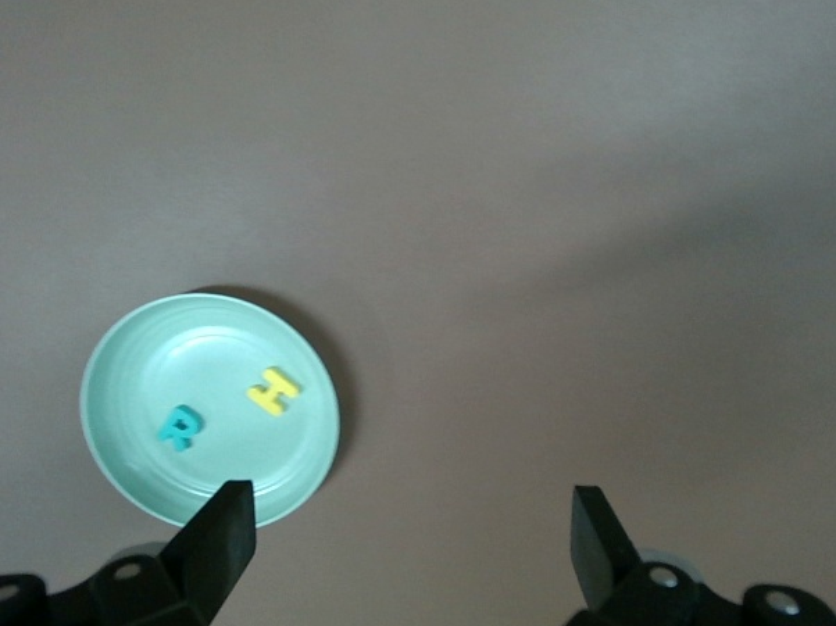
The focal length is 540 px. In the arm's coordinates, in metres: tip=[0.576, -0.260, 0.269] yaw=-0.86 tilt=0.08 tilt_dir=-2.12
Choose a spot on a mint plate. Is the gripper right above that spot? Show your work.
Mint plate: at (127, 449)
Going straight down, the gripper lands at: (427, 328)
Offset right in the picture ≈ -0.249 m
Offset up in the picture ≈ -0.093 m
Picture right, in the arm's axes = (cos(yaw), sin(yaw)) = (cos(-0.86), sin(-0.86)) = (0.652, -0.758)
Picture up, in the arm's axes = (-sin(yaw), cos(yaw)) = (0.758, 0.652)
Move = offset right × picture right + offset up × picture up = -0.249 × (0.652, -0.758) + (-0.093) × (0.758, 0.652) = (-0.233, 0.128) m
New position = tip + move = (0.576, -0.260) + (-0.233, 0.128) = (0.343, -0.132) m
Distance to move = √((-0.233)² + 0.128²) = 0.266 m
Lined up (within 0.02 m)? 0.266 ≥ 0.02, so no
